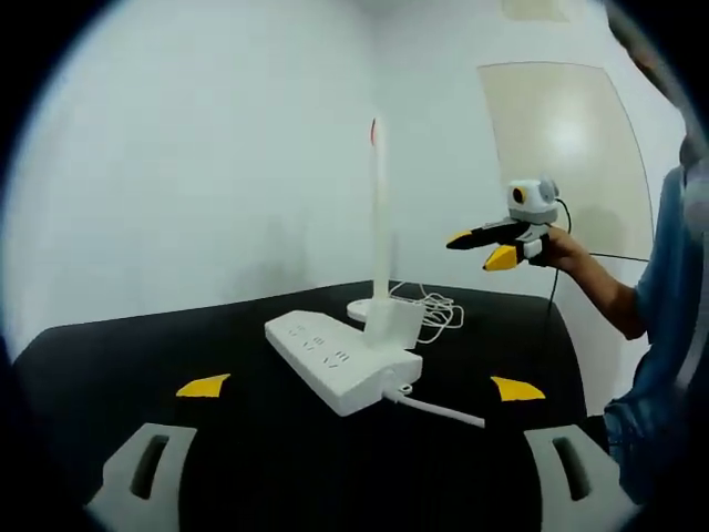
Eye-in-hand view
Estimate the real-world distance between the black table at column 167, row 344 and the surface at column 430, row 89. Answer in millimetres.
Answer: Around 1119 mm, point to point.
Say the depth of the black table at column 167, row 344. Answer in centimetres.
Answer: Depth: 24.4 cm.
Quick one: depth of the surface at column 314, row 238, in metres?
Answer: Estimated at 0.714 m.
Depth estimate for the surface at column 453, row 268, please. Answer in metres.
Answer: 0.764 m or so.
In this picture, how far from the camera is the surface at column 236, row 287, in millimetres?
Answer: The surface at column 236, row 287 sits about 533 mm away.
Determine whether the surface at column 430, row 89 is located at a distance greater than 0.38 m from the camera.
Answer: Yes.
